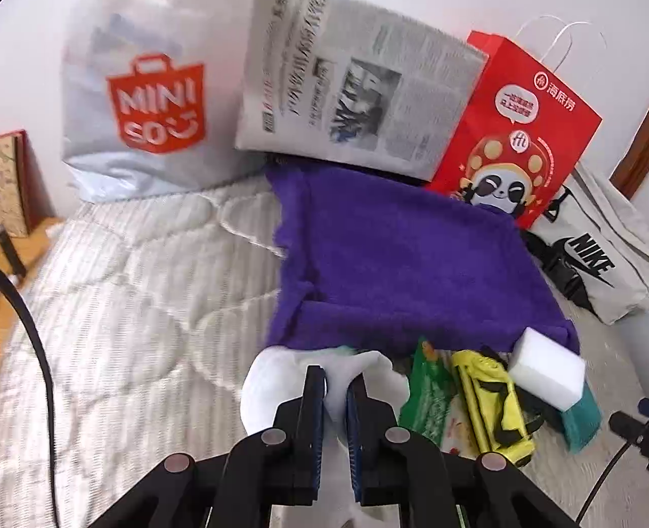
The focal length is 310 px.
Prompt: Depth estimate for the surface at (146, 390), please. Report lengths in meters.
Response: It's about 0.184 m away.

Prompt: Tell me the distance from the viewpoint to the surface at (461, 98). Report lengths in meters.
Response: Estimated at 0.306 m.

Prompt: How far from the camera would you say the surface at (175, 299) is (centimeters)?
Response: About 23.9 cm from the camera.

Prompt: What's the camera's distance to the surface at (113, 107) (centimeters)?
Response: Roughly 18.1 cm from the viewpoint.

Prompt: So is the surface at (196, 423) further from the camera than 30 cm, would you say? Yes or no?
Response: No.

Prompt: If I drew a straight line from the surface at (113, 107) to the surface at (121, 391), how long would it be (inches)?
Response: Roughly 8.5 in in a straight line.

